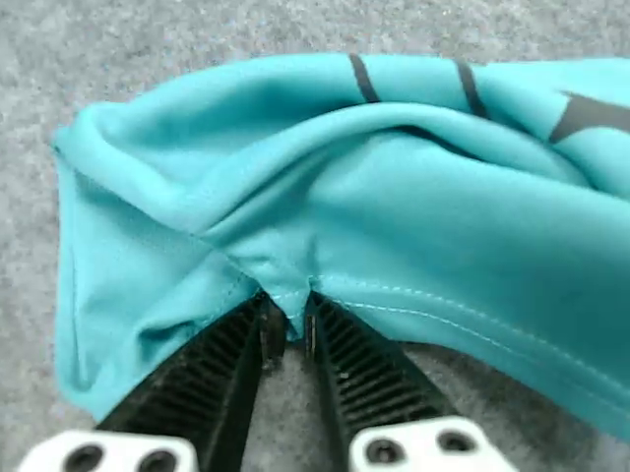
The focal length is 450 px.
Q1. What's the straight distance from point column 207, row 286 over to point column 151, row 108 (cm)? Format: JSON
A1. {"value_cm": 5.1}

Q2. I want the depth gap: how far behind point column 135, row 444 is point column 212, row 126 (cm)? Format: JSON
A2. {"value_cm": 5.2}

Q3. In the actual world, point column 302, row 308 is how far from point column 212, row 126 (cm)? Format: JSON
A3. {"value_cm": 5.6}

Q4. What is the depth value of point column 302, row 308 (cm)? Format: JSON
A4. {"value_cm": 12.4}

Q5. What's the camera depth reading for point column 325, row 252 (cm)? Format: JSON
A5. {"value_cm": 12.7}

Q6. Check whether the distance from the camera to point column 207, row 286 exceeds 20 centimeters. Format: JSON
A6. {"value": false}

